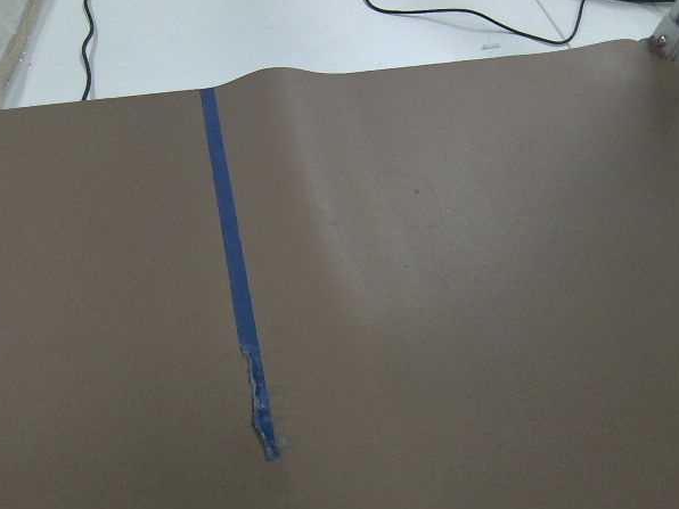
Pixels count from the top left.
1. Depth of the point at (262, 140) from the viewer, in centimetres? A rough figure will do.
Approximately 36 centimetres.
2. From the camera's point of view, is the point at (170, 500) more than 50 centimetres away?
Nope
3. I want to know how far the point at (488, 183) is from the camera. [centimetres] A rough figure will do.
35 centimetres or so.
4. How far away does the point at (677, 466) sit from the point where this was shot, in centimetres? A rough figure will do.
Somewhere near 26 centimetres.
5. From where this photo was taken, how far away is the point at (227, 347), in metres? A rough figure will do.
Around 0.28 metres.
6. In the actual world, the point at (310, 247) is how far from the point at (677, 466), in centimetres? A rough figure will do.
It comes to 22 centimetres.
